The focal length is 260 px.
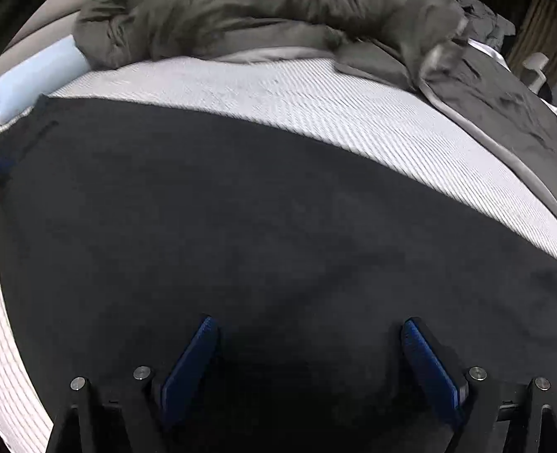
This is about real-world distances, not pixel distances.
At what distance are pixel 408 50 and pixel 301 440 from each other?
665 mm

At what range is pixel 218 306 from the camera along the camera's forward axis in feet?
0.406

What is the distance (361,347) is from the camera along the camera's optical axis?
0.360 feet

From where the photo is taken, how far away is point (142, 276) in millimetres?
132

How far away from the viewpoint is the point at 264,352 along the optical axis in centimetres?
10.8

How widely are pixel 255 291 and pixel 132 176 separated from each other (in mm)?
144

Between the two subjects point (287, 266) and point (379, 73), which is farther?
point (379, 73)

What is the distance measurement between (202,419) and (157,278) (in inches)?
3.11

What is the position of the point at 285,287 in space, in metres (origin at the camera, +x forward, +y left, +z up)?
(0.132, -0.003, -0.032)

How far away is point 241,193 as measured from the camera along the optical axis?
176 millimetres

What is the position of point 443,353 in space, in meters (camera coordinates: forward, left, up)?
(0.070, -0.059, -0.045)

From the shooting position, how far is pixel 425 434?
0.251 feet

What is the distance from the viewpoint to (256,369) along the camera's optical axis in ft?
0.339

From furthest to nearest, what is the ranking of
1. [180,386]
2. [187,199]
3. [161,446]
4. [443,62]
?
[443,62]
[187,199]
[180,386]
[161,446]

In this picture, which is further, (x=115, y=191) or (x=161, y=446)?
(x=115, y=191)

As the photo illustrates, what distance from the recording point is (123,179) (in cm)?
18.2

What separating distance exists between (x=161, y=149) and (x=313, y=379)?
8.44 inches

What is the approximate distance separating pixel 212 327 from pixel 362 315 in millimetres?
75

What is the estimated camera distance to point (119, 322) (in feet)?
0.373

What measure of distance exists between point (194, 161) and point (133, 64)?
0.541 m

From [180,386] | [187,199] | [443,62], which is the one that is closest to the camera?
[180,386]

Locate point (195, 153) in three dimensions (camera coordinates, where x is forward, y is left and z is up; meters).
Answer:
(0.205, 0.071, 0.062)

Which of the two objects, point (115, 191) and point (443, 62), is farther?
point (443, 62)
